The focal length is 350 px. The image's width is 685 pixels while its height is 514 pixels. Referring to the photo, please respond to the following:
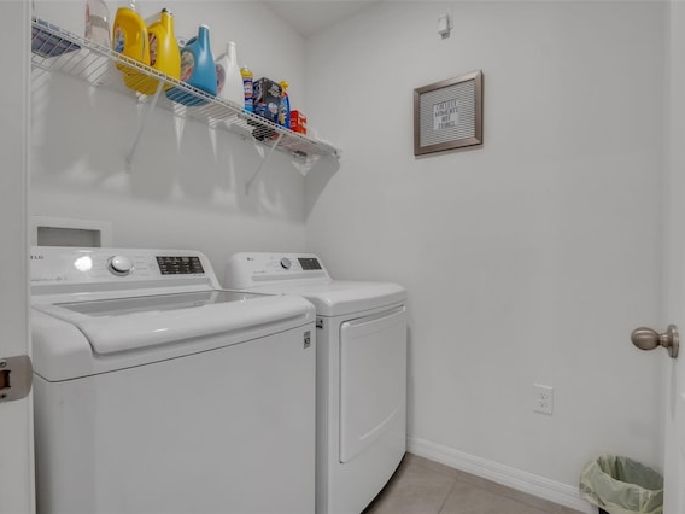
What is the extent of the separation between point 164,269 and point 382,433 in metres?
1.16

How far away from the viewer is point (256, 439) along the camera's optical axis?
1.01 m

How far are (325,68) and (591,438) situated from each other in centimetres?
252

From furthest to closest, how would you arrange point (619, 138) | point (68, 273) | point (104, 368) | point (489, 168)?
1. point (489, 168)
2. point (619, 138)
3. point (68, 273)
4. point (104, 368)

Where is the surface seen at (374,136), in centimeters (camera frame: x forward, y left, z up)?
(212, -20, 73)

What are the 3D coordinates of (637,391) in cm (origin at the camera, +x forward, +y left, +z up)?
(138, -120, -55)

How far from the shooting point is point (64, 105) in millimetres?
1368

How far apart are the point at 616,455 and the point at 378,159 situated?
183 cm

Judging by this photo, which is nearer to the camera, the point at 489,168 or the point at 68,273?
the point at 68,273

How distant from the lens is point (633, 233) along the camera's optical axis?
1.38 meters

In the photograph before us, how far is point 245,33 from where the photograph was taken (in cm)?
202

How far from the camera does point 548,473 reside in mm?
1563

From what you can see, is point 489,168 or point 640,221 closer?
point 640,221

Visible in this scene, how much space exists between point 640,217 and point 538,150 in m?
0.51

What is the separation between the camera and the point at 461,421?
180 cm

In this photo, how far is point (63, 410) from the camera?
0.68 m

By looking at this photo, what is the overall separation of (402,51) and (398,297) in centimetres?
142

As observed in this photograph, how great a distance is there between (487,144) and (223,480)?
1750 mm

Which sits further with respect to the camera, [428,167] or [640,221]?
[428,167]

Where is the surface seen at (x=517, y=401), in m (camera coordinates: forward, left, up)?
(1.64, -0.84, -0.69)

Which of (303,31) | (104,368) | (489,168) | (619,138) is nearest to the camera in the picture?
(104,368)

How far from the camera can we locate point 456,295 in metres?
1.83

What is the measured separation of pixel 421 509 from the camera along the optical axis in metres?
1.52
